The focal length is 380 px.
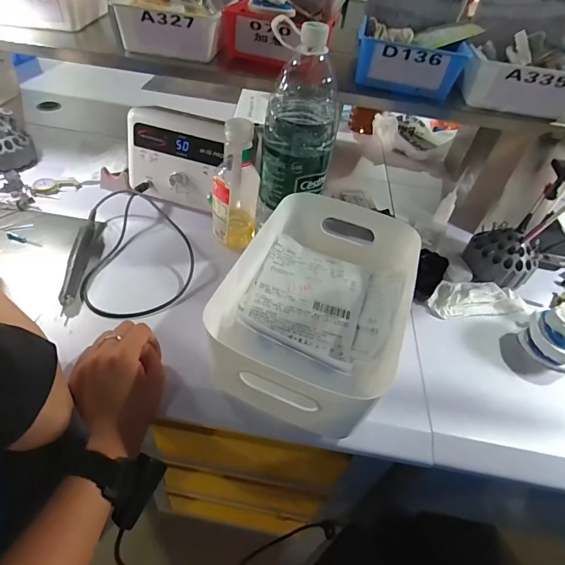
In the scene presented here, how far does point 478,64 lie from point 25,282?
2.283 feet

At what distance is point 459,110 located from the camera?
0.570 metres

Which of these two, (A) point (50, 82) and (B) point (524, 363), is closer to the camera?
(B) point (524, 363)

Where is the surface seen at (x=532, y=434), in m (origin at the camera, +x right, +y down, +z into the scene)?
(0.302, 0.184, 0.495)

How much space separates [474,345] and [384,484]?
245 millimetres

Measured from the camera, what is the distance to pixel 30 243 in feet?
1.880

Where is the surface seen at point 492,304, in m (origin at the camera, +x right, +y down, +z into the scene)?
(0.317, 0.033, 0.607)

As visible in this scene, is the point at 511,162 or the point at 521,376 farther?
the point at 511,162

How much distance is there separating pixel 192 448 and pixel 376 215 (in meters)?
0.419

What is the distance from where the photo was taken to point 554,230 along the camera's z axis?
787 millimetres

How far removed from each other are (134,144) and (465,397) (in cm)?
62.4

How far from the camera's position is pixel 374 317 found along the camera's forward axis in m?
0.518

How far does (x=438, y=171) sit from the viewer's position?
937 mm

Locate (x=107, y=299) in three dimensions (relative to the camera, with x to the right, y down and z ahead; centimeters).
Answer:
(-24.7, 2.3, 52.7)

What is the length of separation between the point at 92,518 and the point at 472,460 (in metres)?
0.405

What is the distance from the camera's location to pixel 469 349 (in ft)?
1.781

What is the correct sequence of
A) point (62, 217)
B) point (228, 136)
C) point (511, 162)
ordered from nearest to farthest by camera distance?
1. point (228, 136)
2. point (62, 217)
3. point (511, 162)

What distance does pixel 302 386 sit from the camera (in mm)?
366

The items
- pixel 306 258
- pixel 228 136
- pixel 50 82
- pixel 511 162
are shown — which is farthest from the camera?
pixel 50 82

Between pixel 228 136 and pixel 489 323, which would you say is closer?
pixel 228 136

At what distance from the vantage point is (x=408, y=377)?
520mm

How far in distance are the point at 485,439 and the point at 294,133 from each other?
0.446 metres

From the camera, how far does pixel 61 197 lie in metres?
0.662
